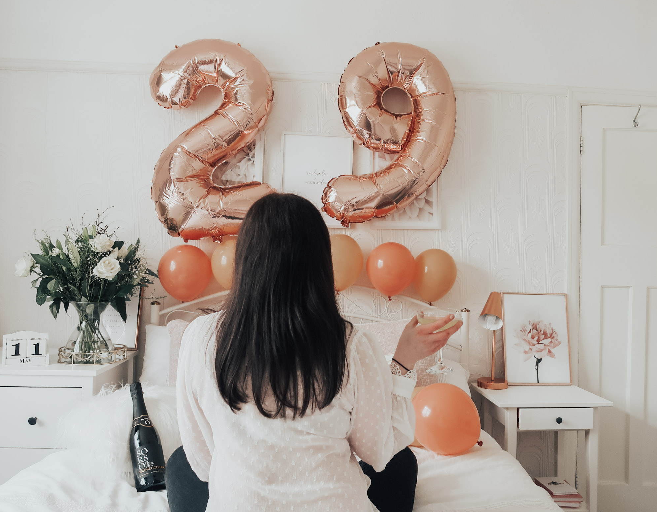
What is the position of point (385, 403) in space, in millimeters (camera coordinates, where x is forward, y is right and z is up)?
(888, 113, -293)

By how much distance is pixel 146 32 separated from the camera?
2.12 meters

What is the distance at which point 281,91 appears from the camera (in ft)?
6.97

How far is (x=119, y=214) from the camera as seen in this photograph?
82.6 inches

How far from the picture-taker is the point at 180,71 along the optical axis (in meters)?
1.95

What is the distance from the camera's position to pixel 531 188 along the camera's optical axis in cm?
218

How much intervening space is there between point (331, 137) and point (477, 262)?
0.92 metres

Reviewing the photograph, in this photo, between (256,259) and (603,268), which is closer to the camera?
(256,259)

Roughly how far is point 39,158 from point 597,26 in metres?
2.77

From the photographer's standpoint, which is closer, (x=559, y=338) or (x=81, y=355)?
(x=81, y=355)

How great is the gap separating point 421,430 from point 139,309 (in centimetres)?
135

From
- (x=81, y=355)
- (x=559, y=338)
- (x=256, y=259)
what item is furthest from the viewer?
(x=559, y=338)

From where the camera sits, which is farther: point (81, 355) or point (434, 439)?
point (81, 355)

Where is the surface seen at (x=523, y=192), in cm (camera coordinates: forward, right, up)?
(218, 95, 31)

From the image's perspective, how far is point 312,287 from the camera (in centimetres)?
85

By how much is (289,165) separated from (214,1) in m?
0.86

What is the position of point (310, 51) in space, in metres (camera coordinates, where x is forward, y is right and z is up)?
(2.14, -0.09, 0.98)

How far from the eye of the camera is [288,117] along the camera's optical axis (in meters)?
2.13

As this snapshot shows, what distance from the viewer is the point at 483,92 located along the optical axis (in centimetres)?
218

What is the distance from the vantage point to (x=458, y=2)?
217 cm

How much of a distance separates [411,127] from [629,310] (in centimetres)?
138

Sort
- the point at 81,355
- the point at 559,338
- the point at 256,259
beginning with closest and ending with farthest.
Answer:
the point at 256,259 < the point at 81,355 < the point at 559,338

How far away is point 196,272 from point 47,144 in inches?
38.6
